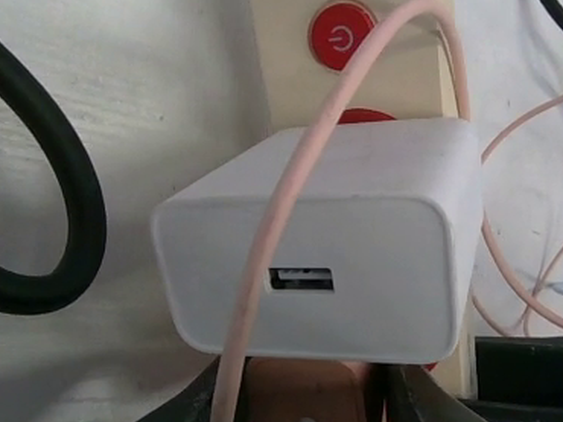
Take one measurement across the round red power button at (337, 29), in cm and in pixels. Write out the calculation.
Physical size: about 1.5 cm
Edges: (317, 58), (357, 3)
Apparent size = sqrt((357 - 317)^2 + (58 - 3)^2) = 68 px
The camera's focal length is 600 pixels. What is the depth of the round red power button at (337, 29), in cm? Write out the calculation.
Distance from the camera = focal length * physical size / apparent size = 600 * 1.5 / 68 = 13.2 cm
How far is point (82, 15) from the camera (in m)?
0.135
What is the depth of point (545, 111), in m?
0.338
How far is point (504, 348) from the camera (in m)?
0.196
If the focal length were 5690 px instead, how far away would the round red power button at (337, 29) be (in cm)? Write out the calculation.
Distance from the camera = focal length * physical size / apparent size = 5690 * 1.5 / 68 = 125.5 cm
